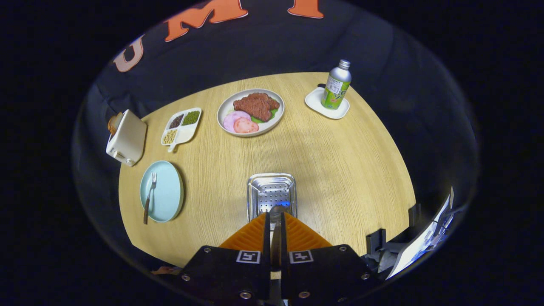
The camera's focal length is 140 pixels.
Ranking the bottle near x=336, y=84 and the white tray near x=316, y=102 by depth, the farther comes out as the white tray.
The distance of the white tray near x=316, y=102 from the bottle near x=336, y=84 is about 10.9 cm.
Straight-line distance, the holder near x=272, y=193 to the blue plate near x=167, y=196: 29.4 cm.
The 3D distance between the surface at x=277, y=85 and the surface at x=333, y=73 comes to 24.1 cm.
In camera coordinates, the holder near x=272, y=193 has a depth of 26.9 cm.
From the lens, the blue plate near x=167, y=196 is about 28.7 cm away.
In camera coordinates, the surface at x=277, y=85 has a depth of 44.7 cm.
